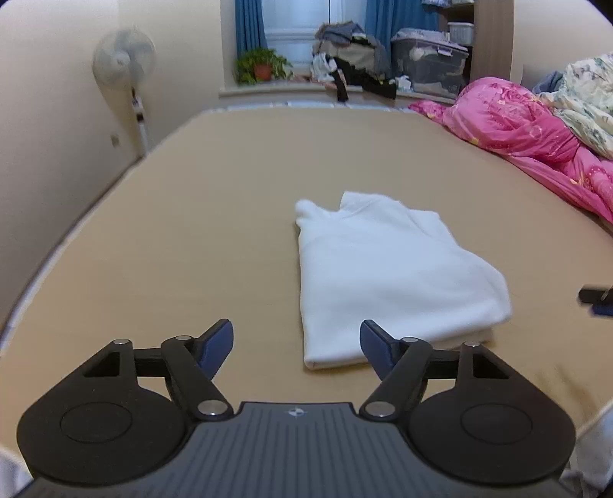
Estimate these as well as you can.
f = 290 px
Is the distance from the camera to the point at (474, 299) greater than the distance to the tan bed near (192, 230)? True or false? false
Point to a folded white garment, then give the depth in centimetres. (387, 268), 31.1 centimetres
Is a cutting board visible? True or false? false
